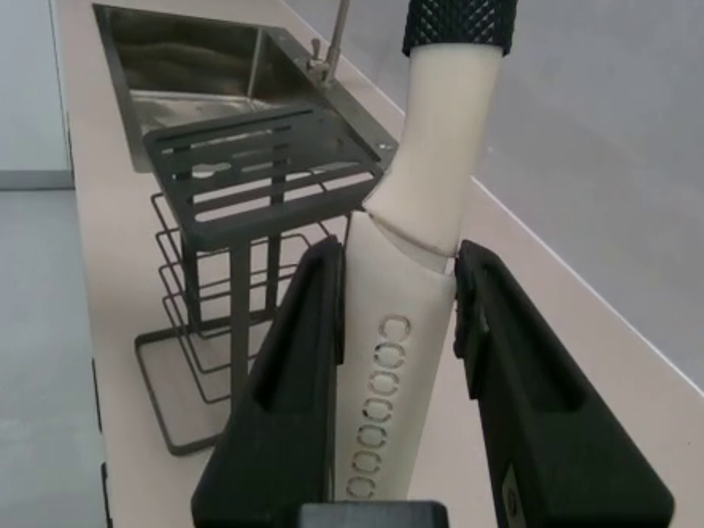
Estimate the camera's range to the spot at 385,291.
104 millimeters
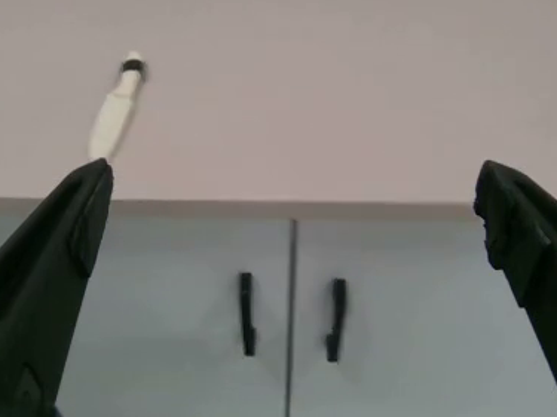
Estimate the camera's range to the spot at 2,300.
79 millimeters
